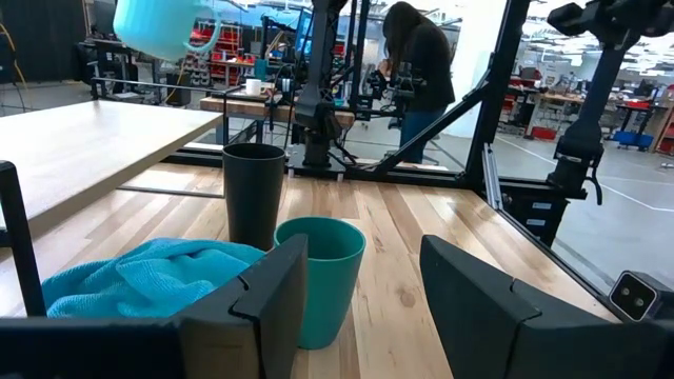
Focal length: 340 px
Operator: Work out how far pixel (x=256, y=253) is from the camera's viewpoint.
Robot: 37.8 cm
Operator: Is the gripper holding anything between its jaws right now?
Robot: No, nothing gripped
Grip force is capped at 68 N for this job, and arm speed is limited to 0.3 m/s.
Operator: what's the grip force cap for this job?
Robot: 68 N
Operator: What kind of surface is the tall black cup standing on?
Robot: It's standing on a light wood tabletop with visible planks.
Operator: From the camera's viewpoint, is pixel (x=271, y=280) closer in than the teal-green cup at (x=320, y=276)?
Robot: yep
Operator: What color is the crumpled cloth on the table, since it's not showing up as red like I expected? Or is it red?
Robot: Blue
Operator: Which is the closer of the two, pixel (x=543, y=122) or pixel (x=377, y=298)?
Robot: pixel (x=377, y=298)
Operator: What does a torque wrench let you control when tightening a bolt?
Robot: How much torque is applied
